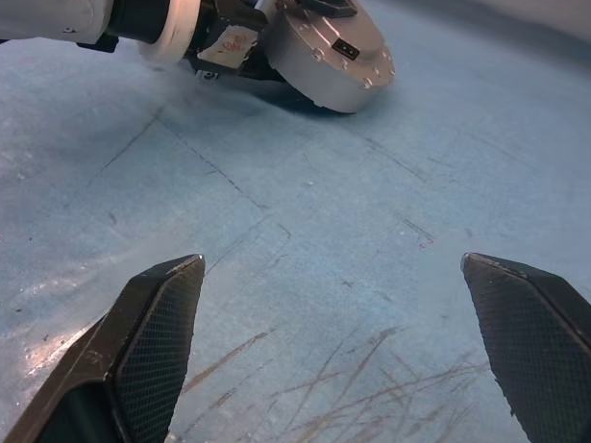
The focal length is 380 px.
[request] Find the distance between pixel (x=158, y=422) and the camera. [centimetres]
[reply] 7.2 cm.
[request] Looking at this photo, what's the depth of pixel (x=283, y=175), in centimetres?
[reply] 20.7 cm.
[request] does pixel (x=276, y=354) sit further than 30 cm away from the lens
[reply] Nope.
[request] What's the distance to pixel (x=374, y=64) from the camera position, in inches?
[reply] 9.6 in.
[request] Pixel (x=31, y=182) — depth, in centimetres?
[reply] 17.9 cm.
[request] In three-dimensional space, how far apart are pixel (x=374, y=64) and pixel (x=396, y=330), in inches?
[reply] 6.7 in.
